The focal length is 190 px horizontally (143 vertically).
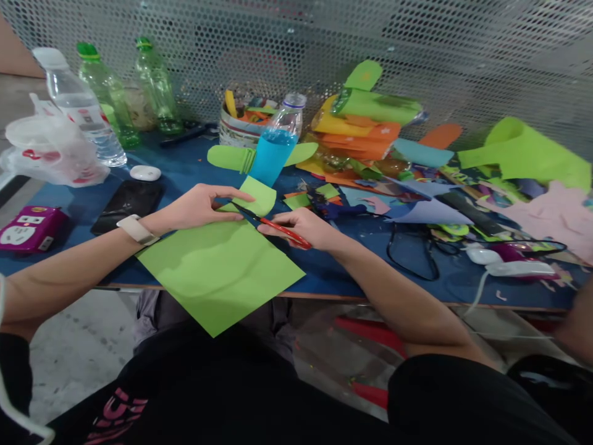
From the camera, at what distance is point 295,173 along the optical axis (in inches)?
20.70

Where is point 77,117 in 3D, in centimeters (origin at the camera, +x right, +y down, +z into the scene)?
(-33.6, -22.6, 21.5)

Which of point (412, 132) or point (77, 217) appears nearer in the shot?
point (77, 217)

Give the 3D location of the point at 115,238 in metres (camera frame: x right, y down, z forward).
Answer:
(-0.231, 0.027, 0.192)

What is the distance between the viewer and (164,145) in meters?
0.412

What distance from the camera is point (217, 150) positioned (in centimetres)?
33.2

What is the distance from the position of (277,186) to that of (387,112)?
0.305m

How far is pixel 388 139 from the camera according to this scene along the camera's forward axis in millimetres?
537

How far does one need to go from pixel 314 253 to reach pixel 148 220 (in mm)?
293

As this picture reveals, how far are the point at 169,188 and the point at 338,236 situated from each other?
346 millimetres

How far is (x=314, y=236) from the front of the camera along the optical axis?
30.8 cm

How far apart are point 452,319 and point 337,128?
54.0 cm

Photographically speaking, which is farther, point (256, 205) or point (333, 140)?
point (333, 140)

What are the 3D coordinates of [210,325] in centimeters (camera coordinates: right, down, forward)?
(-12.7, 20.9, 26.7)

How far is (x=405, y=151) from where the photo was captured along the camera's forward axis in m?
0.640

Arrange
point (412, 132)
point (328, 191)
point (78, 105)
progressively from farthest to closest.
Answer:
1. point (412, 132)
2. point (328, 191)
3. point (78, 105)

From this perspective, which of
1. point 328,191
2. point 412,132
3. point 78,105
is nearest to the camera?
point 78,105

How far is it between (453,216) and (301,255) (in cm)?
36.4

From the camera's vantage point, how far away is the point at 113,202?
35.7 cm

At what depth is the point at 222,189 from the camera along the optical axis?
27.3 centimetres

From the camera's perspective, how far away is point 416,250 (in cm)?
50.3

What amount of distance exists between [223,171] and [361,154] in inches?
13.26
